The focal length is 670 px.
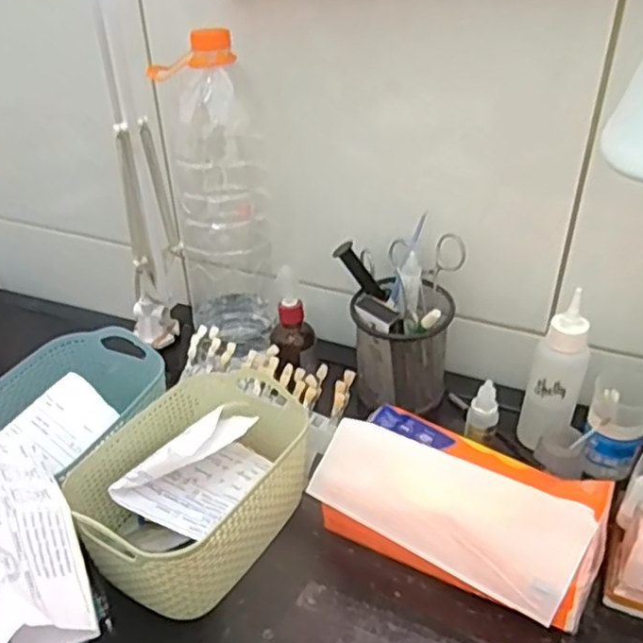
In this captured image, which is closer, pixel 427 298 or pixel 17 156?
pixel 427 298

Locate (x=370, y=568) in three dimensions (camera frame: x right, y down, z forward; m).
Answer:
(0.034, 0.174, 0.466)

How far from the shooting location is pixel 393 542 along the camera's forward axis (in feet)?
1.474

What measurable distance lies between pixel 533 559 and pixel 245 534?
0.593ft

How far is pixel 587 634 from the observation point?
423 mm

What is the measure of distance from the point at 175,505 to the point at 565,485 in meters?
0.264

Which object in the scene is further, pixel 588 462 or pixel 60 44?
pixel 60 44

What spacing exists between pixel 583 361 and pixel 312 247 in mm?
305

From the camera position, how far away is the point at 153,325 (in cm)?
71.3

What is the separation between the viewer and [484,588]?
0.422m

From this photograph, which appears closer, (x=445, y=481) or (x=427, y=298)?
(x=445, y=481)

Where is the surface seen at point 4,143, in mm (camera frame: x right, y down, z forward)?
(-493, -275, 1033)

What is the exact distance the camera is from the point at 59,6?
0.953m

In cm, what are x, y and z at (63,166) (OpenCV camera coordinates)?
(-41.7, -24.9, 107.9)

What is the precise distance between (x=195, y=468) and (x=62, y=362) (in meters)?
0.166

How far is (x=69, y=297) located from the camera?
999 millimetres

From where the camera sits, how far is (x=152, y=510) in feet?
1.473

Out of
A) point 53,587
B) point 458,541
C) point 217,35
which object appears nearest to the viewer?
point 53,587

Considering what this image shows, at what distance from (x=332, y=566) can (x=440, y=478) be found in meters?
0.101

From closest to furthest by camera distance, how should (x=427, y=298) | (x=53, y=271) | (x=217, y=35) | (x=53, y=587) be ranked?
(x=53, y=587) < (x=217, y=35) < (x=427, y=298) < (x=53, y=271)

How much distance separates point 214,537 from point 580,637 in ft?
0.780

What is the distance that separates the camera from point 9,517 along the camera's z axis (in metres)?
0.371

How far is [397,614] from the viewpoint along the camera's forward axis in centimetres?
43.7
